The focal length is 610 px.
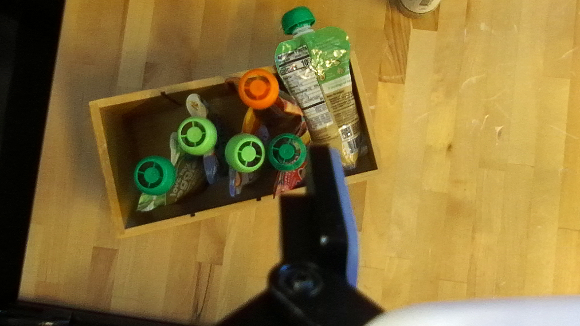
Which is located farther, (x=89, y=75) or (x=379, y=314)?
(x=89, y=75)

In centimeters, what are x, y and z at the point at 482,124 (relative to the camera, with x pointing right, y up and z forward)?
(20.1, 4.1, 64.6)

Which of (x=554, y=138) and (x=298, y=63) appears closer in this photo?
(x=298, y=63)

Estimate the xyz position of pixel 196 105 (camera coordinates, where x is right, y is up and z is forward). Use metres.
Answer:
(-0.081, 0.049, 0.515)

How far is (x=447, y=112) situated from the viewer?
2.122 ft

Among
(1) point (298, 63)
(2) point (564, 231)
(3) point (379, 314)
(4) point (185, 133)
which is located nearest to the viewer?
(3) point (379, 314)

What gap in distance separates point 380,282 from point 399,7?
0.290 m

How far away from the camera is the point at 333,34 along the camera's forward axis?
0.580m

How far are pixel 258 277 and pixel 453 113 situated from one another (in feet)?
0.879

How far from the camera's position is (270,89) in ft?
1.577

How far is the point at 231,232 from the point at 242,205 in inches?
4.19

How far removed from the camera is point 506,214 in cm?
64.1

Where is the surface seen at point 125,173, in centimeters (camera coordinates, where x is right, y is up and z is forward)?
(-15.7, -1.0, 57.3)

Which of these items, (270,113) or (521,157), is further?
(521,157)

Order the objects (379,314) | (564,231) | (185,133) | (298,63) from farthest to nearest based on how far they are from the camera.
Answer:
(564,231) → (298,63) → (185,133) → (379,314)

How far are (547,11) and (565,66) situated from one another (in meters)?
0.062

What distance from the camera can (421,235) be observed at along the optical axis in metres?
0.641

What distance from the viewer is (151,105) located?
1.910ft

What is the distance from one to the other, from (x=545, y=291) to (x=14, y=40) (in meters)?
0.744

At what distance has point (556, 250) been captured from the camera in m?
0.638

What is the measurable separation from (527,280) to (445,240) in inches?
3.54

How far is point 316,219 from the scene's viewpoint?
123mm

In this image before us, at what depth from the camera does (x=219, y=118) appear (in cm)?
56.8
